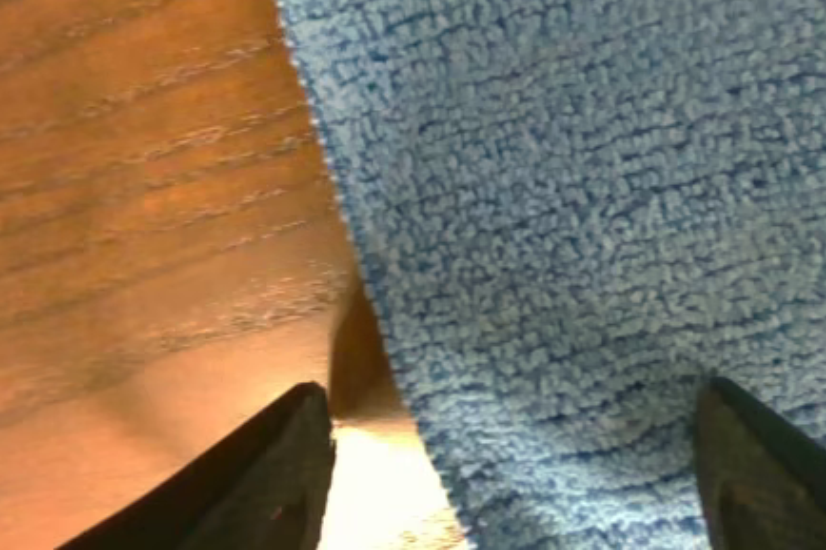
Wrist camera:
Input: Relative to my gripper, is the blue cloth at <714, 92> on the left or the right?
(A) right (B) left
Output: A
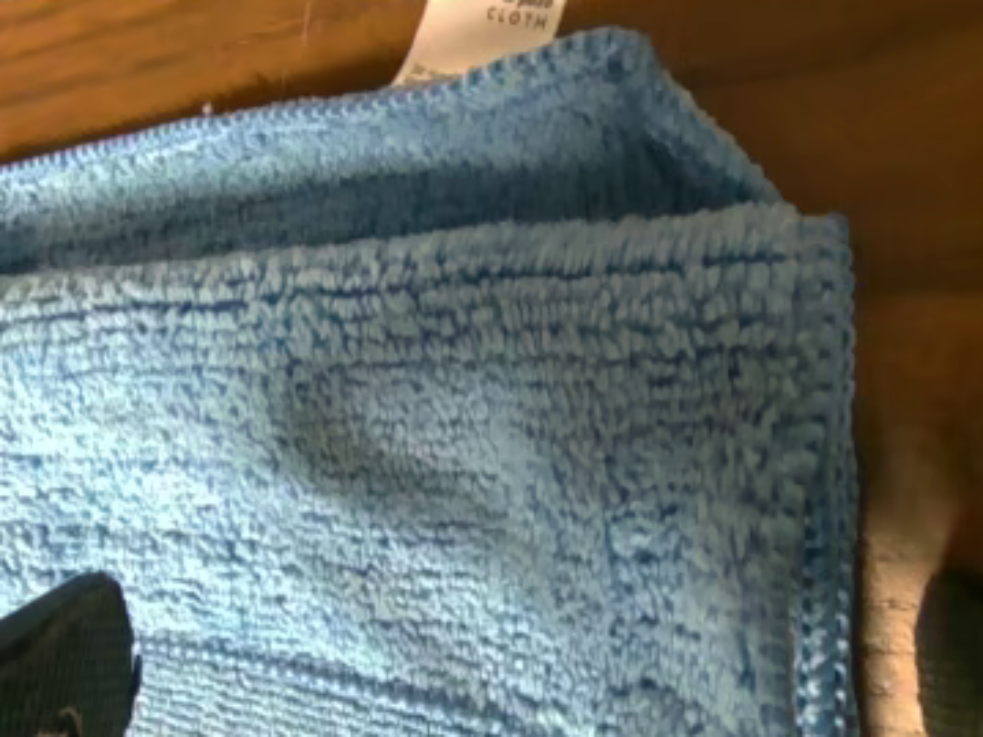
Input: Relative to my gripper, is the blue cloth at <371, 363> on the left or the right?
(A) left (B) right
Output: A
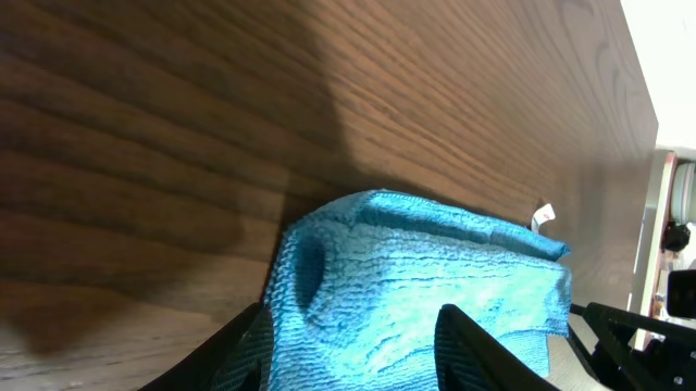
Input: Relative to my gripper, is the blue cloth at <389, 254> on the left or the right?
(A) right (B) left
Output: A
